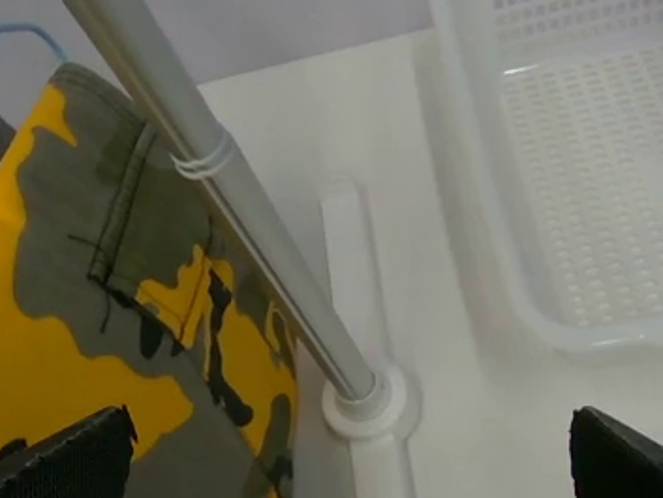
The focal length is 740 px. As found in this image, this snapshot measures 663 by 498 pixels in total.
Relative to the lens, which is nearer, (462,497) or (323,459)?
(462,497)

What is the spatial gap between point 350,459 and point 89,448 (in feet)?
1.16

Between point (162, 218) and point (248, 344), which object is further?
point (248, 344)

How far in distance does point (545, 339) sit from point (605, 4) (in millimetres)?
335

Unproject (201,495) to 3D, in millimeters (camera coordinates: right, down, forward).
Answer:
(-61, 115, 339)

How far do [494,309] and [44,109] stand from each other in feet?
0.99

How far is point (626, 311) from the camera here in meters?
0.47

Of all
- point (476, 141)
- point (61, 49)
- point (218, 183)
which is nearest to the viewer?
point (218, 183)

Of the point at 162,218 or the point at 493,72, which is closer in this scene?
the point at 162,218

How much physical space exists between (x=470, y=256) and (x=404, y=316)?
66mm

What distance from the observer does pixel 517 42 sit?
1.964 ft

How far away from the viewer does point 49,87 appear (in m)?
0.36

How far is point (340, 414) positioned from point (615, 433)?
34.1 cm

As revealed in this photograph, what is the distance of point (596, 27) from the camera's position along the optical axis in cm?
59.2

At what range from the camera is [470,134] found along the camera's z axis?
0.45 meters

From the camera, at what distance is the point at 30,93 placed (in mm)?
706

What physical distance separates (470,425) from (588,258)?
143 mm

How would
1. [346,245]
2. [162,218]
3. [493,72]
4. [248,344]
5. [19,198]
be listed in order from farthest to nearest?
1. [493,72]
2. [346,245]
3. [248,344]
4. [162,218]
5. [19,198]

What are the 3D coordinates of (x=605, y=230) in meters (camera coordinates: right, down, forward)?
(0.190, -0.013, 0.504)

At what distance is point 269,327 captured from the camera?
1.459ft

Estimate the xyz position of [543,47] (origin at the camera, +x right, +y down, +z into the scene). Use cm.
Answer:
(17.1, -16.1, 60.2)

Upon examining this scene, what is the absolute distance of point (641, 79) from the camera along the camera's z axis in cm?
57.2

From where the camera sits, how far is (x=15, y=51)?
2.205 feet
